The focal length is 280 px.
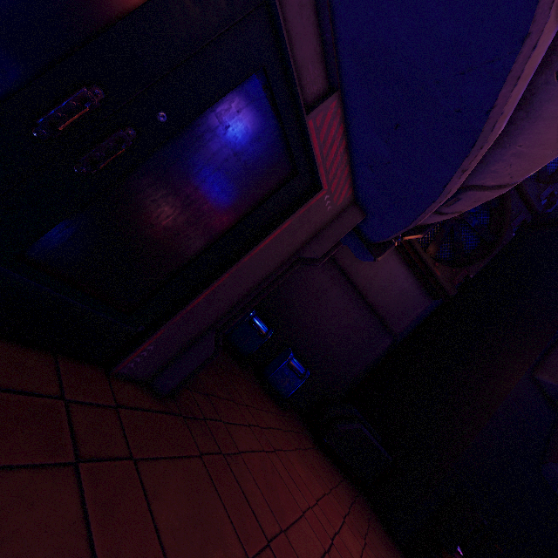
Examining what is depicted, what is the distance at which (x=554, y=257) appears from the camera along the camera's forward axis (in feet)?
34.0

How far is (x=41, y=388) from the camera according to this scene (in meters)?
1.78

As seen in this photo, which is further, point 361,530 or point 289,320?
point 289,320

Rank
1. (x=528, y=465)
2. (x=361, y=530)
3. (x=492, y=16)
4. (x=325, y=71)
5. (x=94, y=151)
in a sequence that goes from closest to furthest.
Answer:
(x=492, y=16), (x=94, y=151), (x=325, y=71), (x=361, y=530), (x=528, y=465)

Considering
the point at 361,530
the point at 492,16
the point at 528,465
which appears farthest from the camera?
the point at 528,465

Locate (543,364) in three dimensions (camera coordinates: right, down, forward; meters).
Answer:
(7.48, 2.43, 7.89)

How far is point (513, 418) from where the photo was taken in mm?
7742

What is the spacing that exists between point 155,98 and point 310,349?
27.2ft

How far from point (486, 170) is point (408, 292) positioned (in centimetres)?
790

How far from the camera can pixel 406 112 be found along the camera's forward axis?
185cm

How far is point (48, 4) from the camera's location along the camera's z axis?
1184 mm

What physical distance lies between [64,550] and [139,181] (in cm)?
193

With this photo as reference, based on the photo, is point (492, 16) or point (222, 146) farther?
point (222, 146)

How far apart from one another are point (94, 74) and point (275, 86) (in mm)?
1099

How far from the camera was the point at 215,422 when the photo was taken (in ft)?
11.5

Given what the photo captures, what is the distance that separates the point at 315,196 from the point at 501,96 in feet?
4.98

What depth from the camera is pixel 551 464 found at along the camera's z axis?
6668 mm

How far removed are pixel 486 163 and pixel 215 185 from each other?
2.13 metres

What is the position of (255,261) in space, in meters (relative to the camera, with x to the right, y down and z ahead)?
(-0.23, -0.17, 2.72)

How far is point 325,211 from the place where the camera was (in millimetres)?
2932

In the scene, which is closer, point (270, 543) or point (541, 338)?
point (270, 543)

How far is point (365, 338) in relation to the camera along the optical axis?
935 cm

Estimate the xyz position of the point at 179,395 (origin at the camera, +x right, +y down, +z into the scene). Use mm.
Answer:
(-1152, 1343, 3219)
